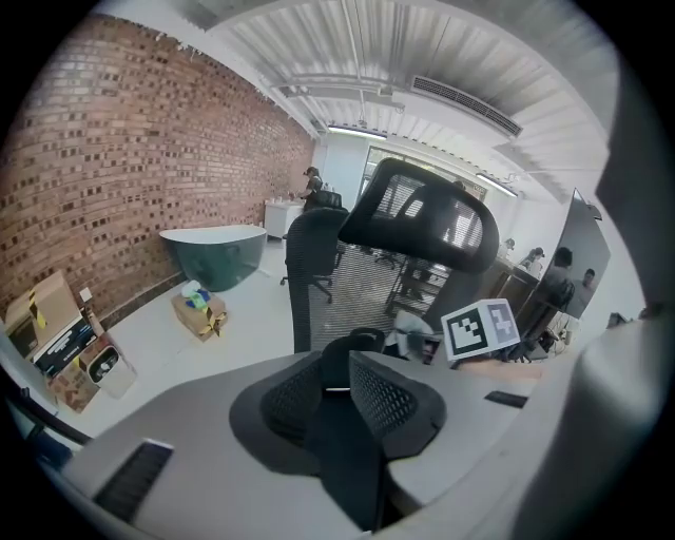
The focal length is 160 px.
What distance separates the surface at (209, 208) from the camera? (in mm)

approximately 1383 millimeters

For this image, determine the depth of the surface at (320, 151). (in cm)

approximately 332.5 centimeters

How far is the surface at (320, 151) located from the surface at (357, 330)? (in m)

approximately 4.176 meters

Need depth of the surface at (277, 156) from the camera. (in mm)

approximately 2167 millimeters

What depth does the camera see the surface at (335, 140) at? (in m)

approximately 3.257 meters

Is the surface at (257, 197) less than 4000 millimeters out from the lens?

yes

